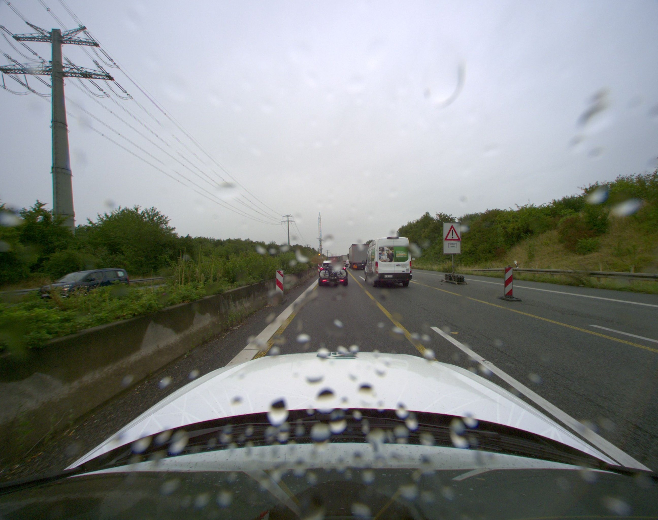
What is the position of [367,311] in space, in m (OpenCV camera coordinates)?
(1.01, 1.54, 7.27)

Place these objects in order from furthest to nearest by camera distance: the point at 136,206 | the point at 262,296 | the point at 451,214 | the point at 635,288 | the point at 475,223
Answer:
the point at 451,214, the point at 475,223, the point at 136,206, the point at 635,288, the point at 262,296

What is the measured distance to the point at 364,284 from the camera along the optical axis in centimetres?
1564

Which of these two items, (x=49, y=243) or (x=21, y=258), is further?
(x=49, y=243)

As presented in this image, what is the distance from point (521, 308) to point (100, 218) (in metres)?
45.9

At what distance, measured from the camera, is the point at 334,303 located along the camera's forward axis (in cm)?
889

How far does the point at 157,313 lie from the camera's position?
3655mm

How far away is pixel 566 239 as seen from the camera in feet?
69.0

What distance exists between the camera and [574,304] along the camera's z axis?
773 cm

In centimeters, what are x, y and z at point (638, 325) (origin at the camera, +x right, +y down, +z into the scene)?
(657, 143, 531)

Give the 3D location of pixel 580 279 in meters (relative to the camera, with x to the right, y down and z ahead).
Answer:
(12.53, 1.06, 12.47)

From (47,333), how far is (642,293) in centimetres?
1654

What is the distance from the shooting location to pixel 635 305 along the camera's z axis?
747cm

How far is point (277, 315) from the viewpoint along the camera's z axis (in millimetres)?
7013

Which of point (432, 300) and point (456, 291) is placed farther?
point (456, 291)

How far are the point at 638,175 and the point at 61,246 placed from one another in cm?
5789

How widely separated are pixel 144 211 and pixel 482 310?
3827 centimetres

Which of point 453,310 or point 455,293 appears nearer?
point 453,310

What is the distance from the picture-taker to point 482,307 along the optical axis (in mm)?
7595

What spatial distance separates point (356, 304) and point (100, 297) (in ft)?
21.3

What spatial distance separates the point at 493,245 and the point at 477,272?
886 cm

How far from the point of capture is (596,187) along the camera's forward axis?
28725mm

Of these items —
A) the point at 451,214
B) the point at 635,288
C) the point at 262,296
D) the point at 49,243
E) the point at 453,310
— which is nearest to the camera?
the point at 453,310
